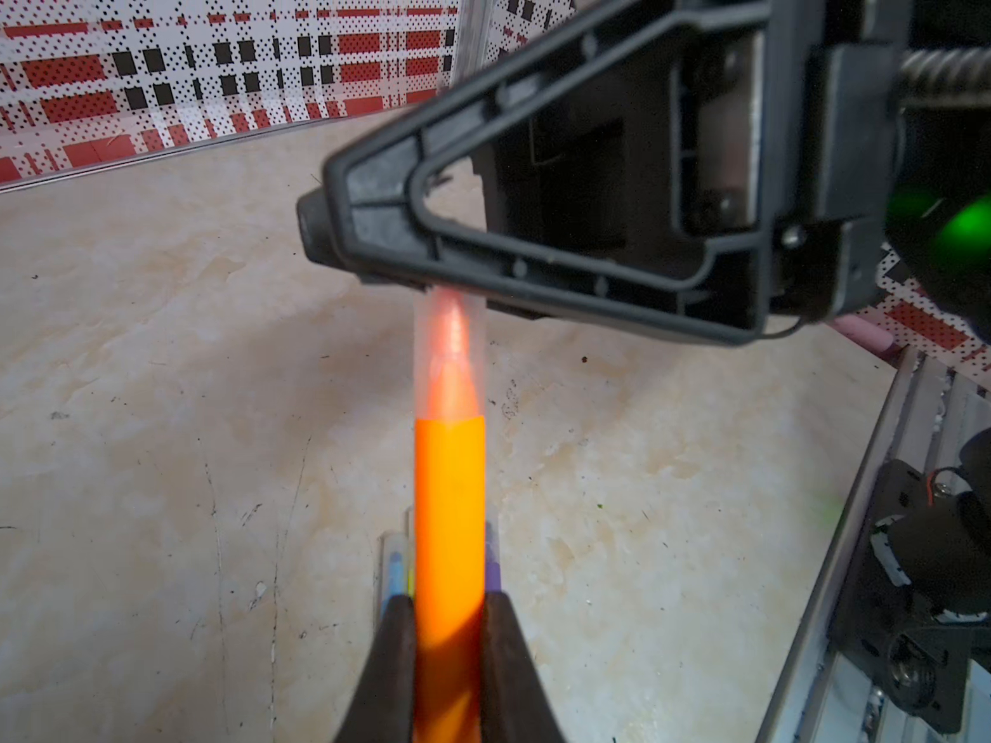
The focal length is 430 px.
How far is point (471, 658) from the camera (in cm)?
7.4
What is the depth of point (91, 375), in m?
0.31
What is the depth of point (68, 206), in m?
0.42
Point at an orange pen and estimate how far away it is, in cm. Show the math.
Location: (440, 479)
Endpoints: (414, 524), (485, 524)
Apparent size = 485 - 414 = 71 px
Actual size: about 1.3 cm
Depth = focal length * actual size / apparent size = 430 * 1.3 / 71 = 7.9 cm
